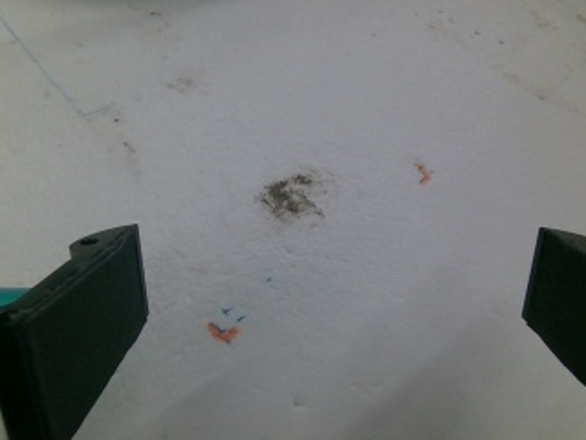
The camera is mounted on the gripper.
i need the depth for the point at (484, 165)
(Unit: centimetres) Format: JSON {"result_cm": 16.6}
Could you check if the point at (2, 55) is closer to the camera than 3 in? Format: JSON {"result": false}
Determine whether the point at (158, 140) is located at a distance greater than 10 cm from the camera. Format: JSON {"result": true}
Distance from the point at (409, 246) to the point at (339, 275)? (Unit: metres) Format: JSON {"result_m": 0.029}
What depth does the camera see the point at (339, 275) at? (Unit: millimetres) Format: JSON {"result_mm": 130}
